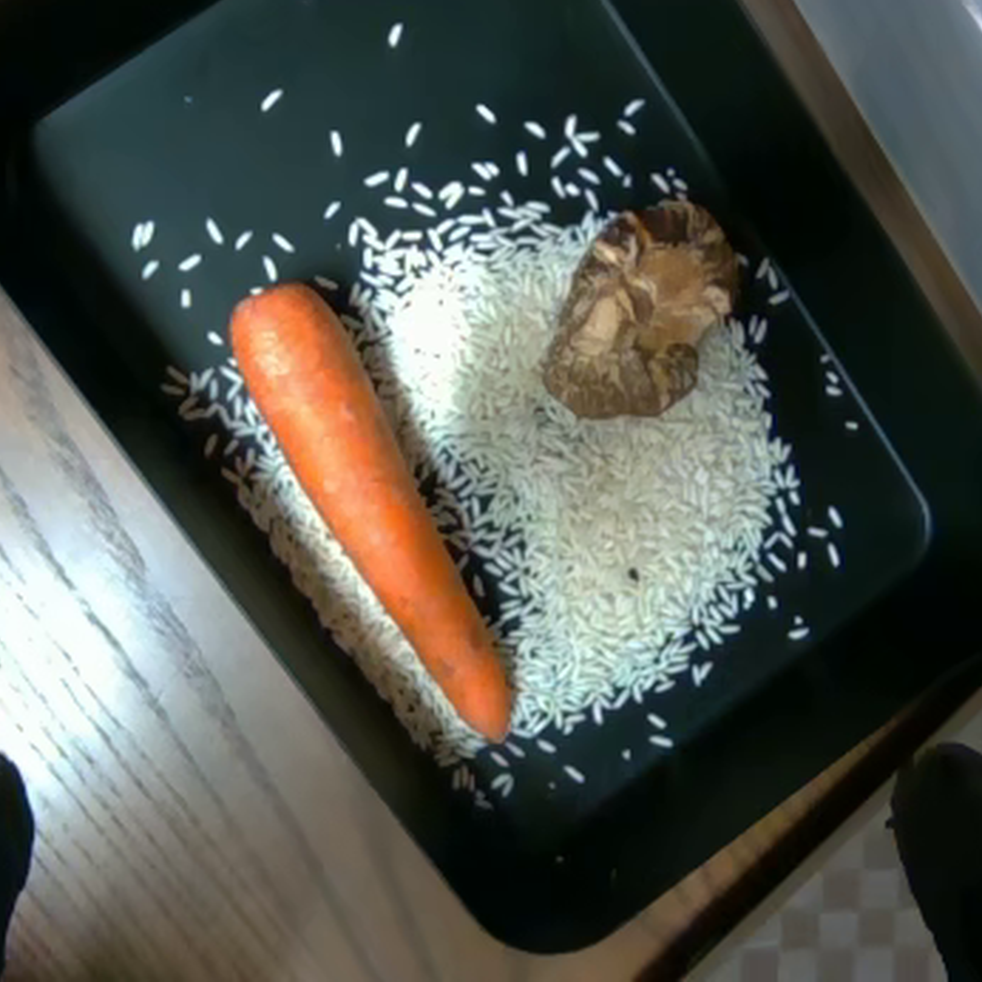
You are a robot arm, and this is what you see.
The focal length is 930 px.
Query: Give the coordinates of the carrot relative to where the fingertips meet when the gripper is closed, in mm, camera axes x right, y up, z backward.
Result: (-42, 64, -131)
